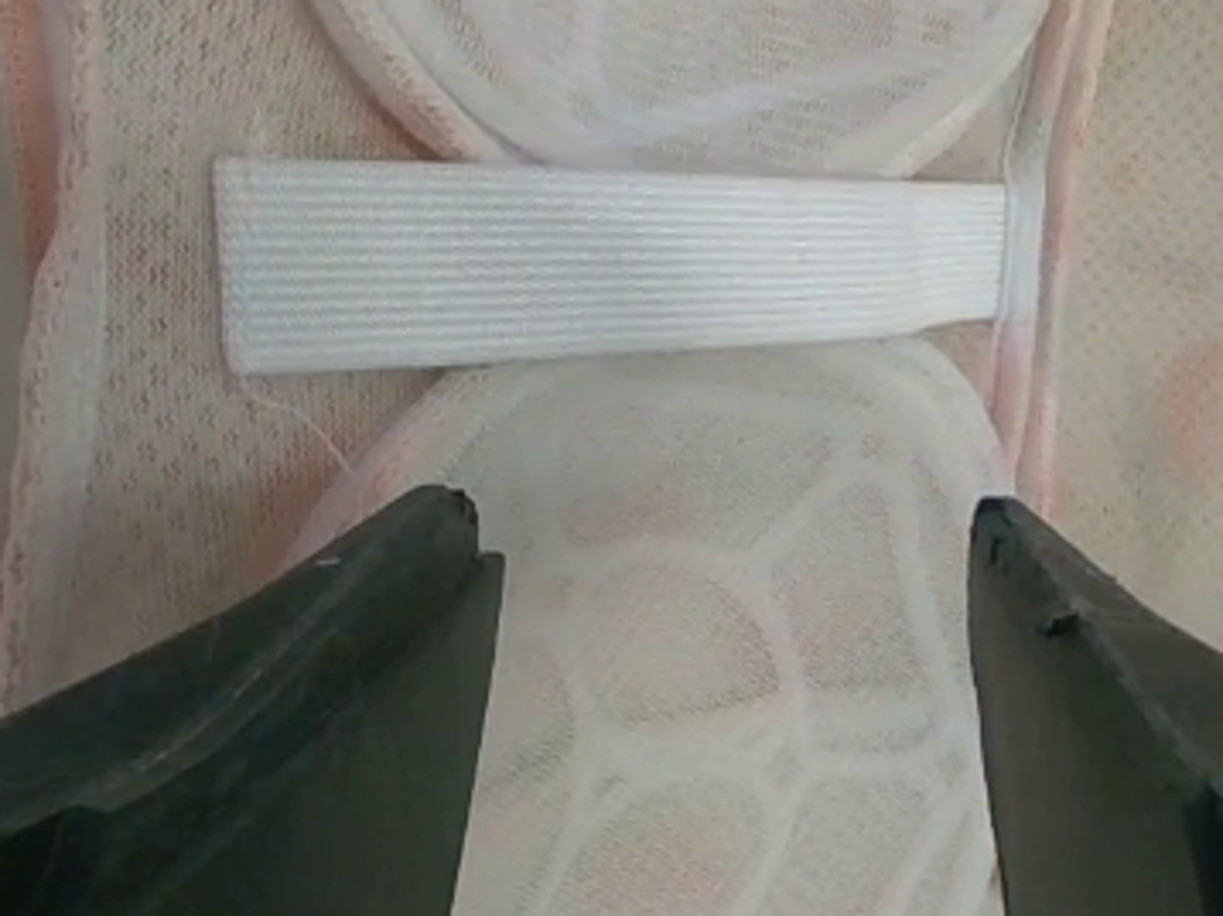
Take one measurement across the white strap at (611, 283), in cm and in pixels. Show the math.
Actual size ≈ 2.3 cm
Edges: (611, 172), (611, 353)
Size in the image = 353 - 172 = 181 px
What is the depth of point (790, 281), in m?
0.21
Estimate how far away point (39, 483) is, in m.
0.15
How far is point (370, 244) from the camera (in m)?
0.17
